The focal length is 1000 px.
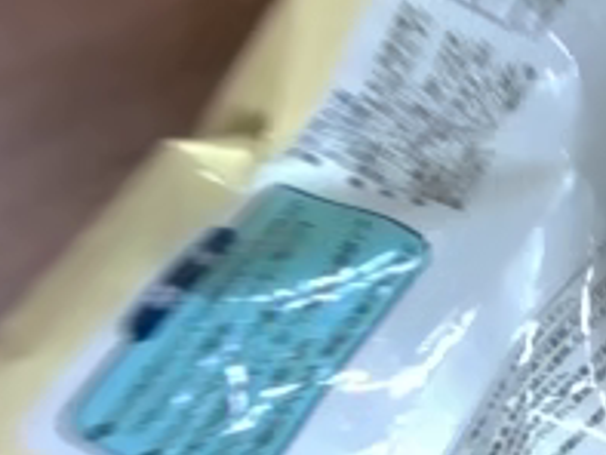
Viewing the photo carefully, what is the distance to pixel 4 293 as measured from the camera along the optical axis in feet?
0.70

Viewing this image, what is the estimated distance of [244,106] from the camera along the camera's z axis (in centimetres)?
19.4

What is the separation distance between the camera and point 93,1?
197 mm

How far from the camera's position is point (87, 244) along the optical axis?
208 mm

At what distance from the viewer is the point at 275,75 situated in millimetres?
185

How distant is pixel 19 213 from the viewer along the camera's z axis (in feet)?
0.68

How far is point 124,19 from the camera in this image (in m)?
0.20

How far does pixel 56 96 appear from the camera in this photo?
0.662 feet
